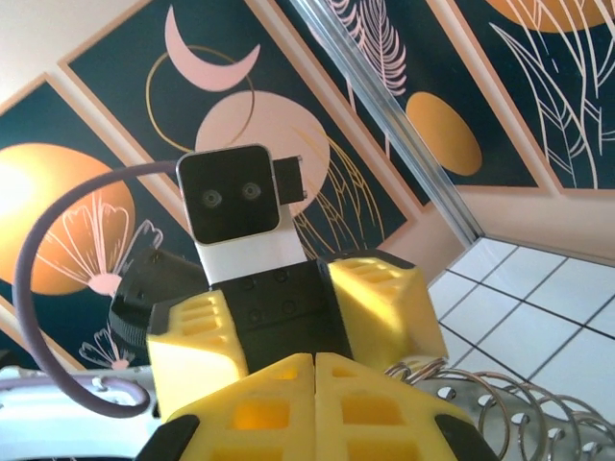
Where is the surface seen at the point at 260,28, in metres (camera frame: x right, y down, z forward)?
(-0.084, -0.372, 0.680)

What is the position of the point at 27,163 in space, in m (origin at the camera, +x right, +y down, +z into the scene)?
(-0.469, -0.119, 0.630)

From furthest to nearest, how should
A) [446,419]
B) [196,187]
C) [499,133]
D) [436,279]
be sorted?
[436,279]
[499,133]
[196,187]
[446,419]

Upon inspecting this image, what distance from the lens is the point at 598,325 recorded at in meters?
0.46

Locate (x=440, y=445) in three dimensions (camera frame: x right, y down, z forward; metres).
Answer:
(0.020, 0.031, 0.055)

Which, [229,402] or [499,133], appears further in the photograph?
[499,133]

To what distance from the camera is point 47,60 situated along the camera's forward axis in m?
0.61

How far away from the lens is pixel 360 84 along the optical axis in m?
0.71

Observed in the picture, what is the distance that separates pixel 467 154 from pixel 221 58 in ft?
1.52

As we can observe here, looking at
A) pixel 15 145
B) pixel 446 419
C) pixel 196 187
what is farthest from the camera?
pixel 15 145

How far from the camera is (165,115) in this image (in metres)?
0.67

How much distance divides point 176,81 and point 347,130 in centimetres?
32.5

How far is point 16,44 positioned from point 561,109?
0.79 m

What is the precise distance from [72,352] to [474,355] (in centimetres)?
68.8

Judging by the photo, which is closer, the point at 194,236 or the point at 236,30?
the point at 194,236

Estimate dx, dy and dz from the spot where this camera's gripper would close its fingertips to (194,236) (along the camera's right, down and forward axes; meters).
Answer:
(-0.054, -0.033, 0.082)

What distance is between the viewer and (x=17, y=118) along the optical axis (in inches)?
24.27

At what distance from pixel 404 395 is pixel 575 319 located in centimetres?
53.2

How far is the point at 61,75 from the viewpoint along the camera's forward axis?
2.040ft

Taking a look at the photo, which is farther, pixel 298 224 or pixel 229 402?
pixel 298 224

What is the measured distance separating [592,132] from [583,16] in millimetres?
131

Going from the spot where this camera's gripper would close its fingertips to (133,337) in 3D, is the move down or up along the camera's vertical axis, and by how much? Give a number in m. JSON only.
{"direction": "down", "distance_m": 0.031}

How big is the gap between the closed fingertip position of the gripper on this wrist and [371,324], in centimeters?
3.9

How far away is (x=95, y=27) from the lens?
623 millimetres

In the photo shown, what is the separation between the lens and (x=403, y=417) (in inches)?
2.57

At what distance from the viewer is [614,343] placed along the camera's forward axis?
426 mm

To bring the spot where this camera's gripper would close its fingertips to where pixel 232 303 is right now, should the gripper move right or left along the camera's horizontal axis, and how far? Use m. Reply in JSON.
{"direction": "left", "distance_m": 0.035}
